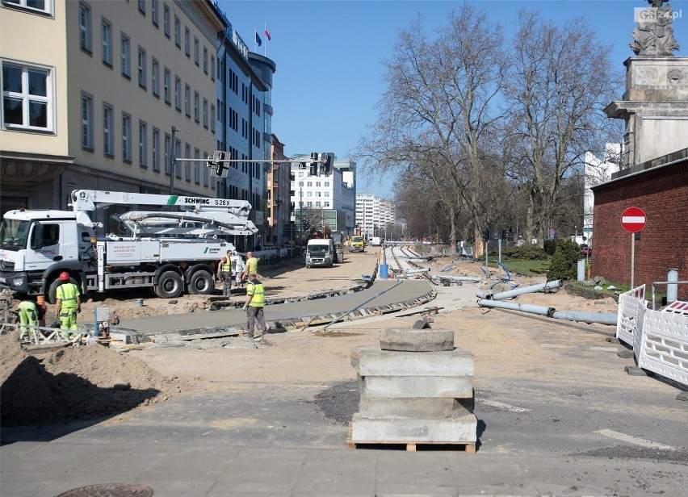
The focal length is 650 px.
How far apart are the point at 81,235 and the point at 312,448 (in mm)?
17110

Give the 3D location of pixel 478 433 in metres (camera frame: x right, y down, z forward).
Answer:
(1.53, 2.11, 7.38)

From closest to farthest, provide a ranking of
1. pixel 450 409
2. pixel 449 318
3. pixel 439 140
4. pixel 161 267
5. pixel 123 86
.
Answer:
1. pixel 450 409
2. pixel 449 318
3. pixel 161 267
4. pixel 123 86
5. pixel 439 140

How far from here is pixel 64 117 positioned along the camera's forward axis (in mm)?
24156

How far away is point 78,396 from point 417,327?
16.0 feet

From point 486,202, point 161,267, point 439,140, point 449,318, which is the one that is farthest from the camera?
point 486,202

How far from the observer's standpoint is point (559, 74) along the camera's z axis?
52.0 meters

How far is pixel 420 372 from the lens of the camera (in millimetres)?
6477

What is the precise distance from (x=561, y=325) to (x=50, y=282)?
50.9 ft

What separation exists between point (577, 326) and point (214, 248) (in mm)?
14332

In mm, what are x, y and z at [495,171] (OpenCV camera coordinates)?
(13226, -6736, 56688)

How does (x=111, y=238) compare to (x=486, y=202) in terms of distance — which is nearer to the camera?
(x=111, y=238)

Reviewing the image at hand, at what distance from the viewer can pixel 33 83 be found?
23.6 meters

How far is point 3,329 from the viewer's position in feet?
43.9

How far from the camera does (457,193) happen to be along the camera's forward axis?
61.5m

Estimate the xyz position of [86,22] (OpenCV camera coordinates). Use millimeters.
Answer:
(-10657, -9352, 26891)

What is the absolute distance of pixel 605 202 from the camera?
85.9ft

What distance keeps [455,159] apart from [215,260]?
37.0m

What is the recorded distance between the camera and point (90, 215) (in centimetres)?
2319

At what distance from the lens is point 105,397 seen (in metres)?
8.84

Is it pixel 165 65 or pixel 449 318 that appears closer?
pixel 449 318

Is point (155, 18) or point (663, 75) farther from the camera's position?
point (155, 18)

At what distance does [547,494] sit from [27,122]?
2295cm
